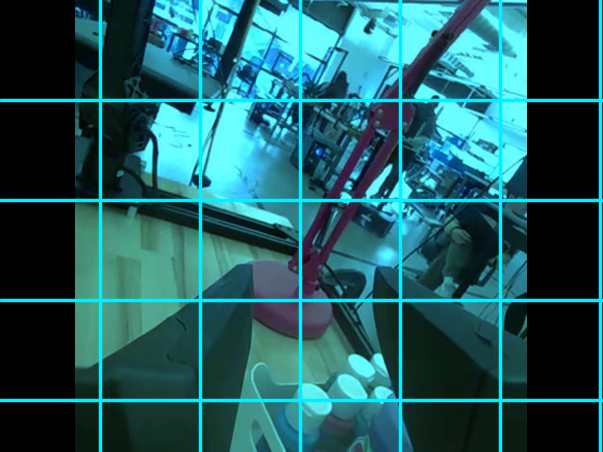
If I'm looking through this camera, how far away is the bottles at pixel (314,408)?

roughly 10.9 inches

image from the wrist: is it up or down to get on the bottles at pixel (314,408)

down

